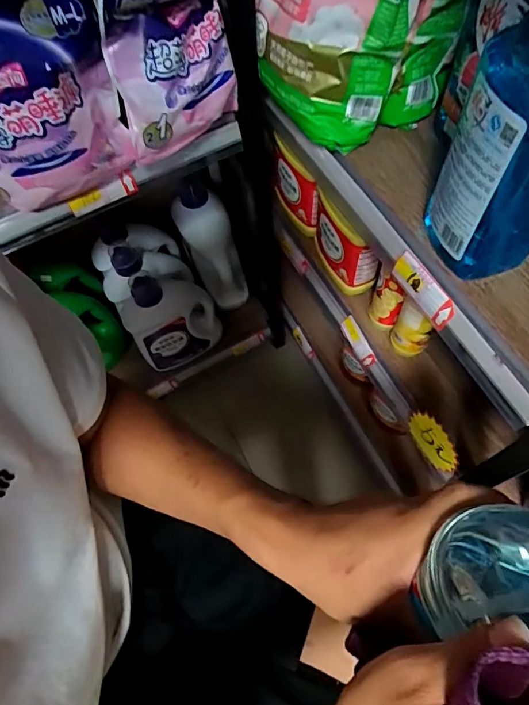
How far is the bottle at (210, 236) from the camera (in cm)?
105.8
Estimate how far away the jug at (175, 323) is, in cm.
103.2
